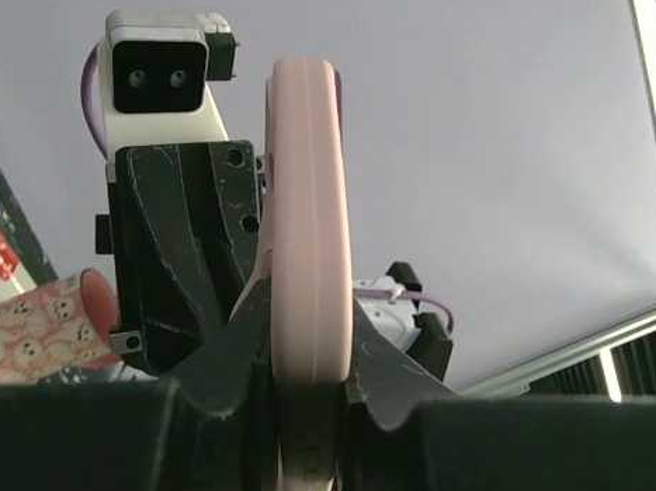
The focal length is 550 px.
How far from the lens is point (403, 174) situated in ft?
2.801

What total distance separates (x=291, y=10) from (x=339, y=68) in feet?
0.347

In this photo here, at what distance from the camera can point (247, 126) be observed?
0.805 meters

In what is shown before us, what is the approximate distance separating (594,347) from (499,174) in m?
0.363

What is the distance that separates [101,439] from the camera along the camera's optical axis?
3.7 cm

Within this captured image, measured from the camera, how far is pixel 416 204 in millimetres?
870

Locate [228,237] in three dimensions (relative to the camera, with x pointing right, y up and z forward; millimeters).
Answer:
(-42, 3, 228)

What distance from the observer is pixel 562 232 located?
2.997ft

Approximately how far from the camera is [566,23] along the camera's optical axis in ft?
2.682

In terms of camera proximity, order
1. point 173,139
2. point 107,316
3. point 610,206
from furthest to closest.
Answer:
point 610,206
point 107,316
point 173,139

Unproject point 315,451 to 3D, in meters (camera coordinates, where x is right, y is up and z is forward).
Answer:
(-0.002, -0.036, 0.098)

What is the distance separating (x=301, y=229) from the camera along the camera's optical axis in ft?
0.287

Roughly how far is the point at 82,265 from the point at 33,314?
0.321m

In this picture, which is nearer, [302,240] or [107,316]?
[302,240]

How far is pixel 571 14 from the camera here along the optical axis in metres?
0.815

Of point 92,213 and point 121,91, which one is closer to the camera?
point 121,91

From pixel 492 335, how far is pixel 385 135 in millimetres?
400

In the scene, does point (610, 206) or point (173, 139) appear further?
point (610, 206)

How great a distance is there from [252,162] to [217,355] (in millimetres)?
169

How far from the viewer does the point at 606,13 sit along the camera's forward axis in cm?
82.0

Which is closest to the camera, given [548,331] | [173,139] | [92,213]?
[173,139]

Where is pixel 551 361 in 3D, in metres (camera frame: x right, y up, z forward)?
(0.389, -0.202, 0.964)

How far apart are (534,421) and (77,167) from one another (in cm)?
84.6
